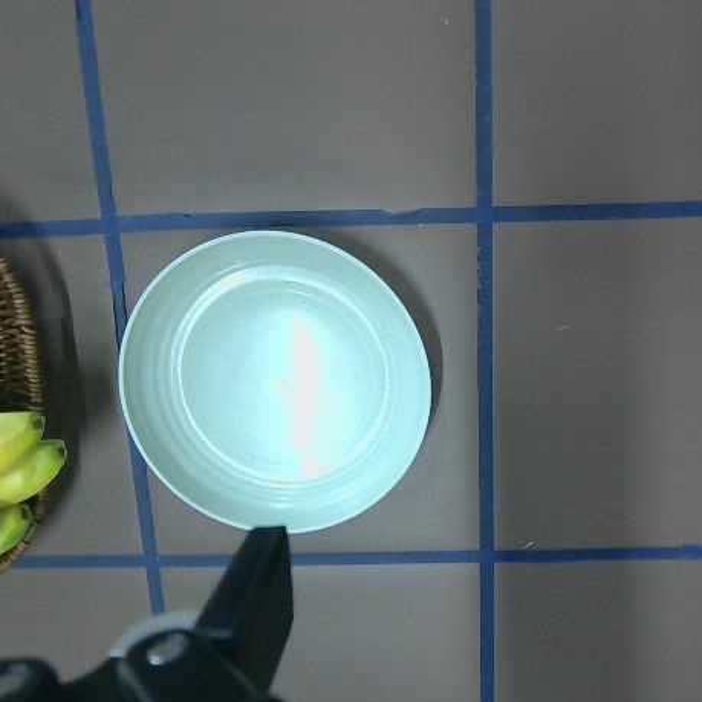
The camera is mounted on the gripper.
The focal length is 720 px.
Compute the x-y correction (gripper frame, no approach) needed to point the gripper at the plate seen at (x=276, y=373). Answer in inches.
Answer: Move 5.3 in left and 1.2 in down.
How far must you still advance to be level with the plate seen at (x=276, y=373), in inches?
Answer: Looks like 12.1 in.
